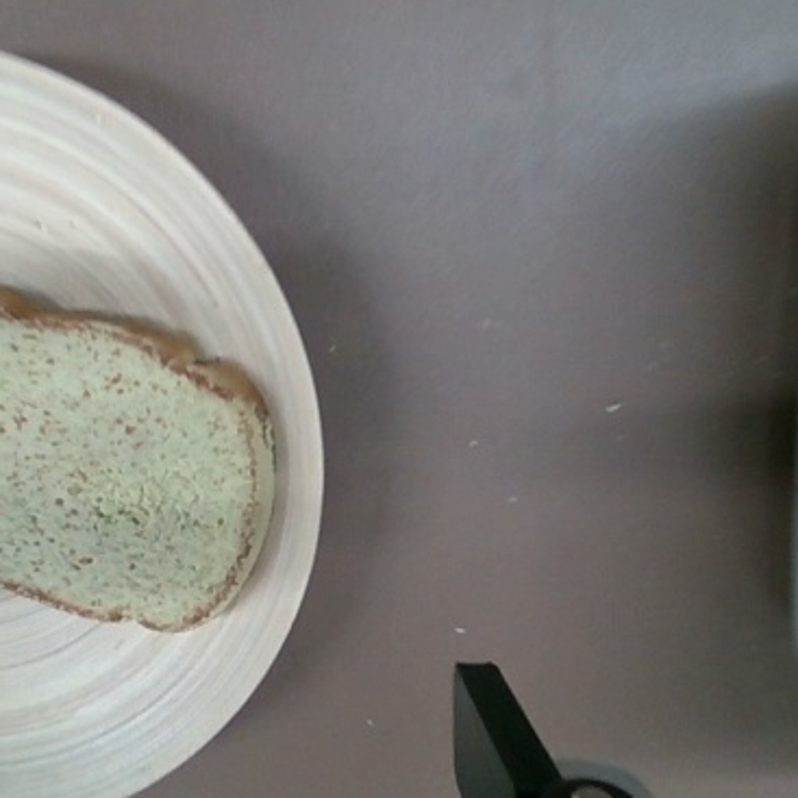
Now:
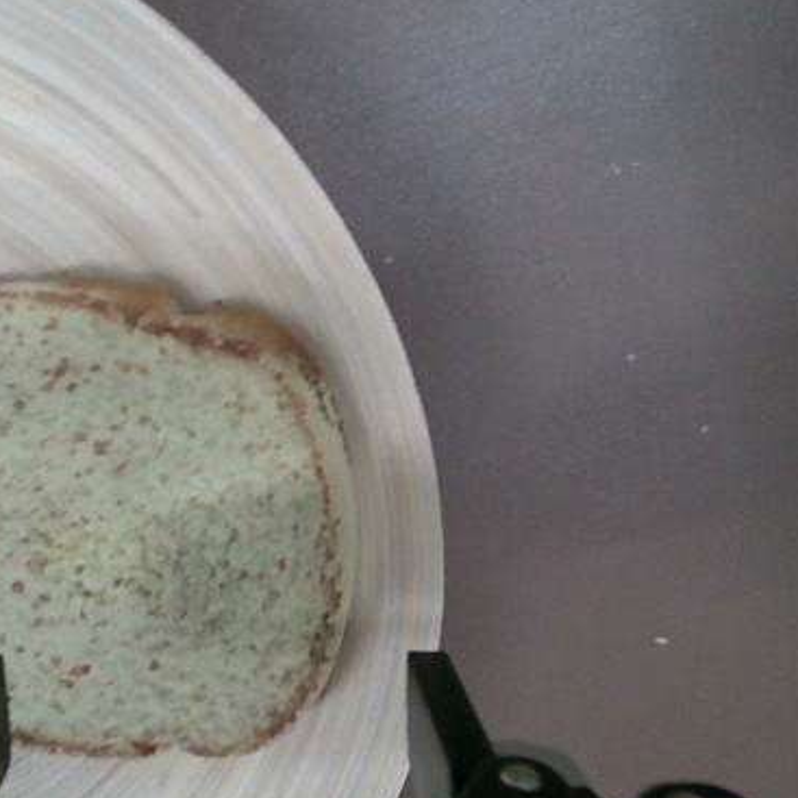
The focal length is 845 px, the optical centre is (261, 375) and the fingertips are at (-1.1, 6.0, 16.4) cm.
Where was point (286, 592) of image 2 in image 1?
[219, 538]
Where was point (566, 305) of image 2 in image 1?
[439, 401]
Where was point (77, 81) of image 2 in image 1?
[161, 214]
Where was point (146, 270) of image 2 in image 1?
[177, 328]
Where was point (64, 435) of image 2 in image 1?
[109, 418]
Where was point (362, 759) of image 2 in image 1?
[245, 652]
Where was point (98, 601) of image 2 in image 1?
[106, 520]
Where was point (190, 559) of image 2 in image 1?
[167, 507]
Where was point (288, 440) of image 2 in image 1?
[239, 450]
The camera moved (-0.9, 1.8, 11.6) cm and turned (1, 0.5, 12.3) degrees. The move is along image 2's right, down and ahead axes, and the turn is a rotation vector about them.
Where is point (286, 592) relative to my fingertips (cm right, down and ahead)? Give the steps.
Match in image 1: (219, 538)
Lens distortion: small
With the camera's turn undone = (219, 538) rotated by (-1, -0.5, -12.3) degrees = (249, 559)
Disparity in x = 249 - 286 = -37 px
Pixels from centre = 249 - 261 = -12 px
Depth = (focal length * move right - pixels from centre * move ahead) / disparity = (845 * (-0.9) - (-12) * 11.6) / (-37) = (-760.5 - (-139.2)) / (-37) = -621.3 / (-37) = 16.8 cm
Right of the camera = (x - centre x) * depth / focal length = (286 - 261) * 16.8 / 845 = 0.5 cm
Down from the camera = (y - centre y) * depth / focal length = (592 - 375) * 16.8 / 845 = 4.3 cm
From the fingertips = (right, down, depth) - fingertips = (0.5, 4.3, 16.8) - (-1.1, 6.0, 16.4) = (1.6, -1.7, 0.4) cm
If I closed now, would that point be between the fingertips? maybe
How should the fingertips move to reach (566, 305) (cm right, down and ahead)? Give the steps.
Match in image 1: (439, 401)
Lens distortion: small
With the camera's turn undone = (439, 401) rotated by (-1, -0.5, -12.3) degrees = (434, 378)
Disparity in x = 434 - 566 = -132 px
Pixels from centre = 434 - 261 = 173 px
Depth = (focal length * move right - pixels from centre * move ahead) / disparity = (845 * (-0.9) - 173 * 11.6) / (-132) = (-760.5 - 2006.8) / (-132) = -2767.3 / (-132) = 21.0 cm
Right of the camera = (x - centre x) * depth / focal length = (566 - 261) * 21.0 / 845 = 7.6 cm
Down from the camera = (y - centre y) * depth / focal length = (305 - 375) * 21.0 / 845 = -1.7 cm
From the fingertips = (right, down, depth) - fingertips = (7.6, -1.7, 21.0) - (-1.1, 6.0, 16.4) = (8.7, -7.7, 4.6) cm
If I closed now, would that point be between the fingertips? no
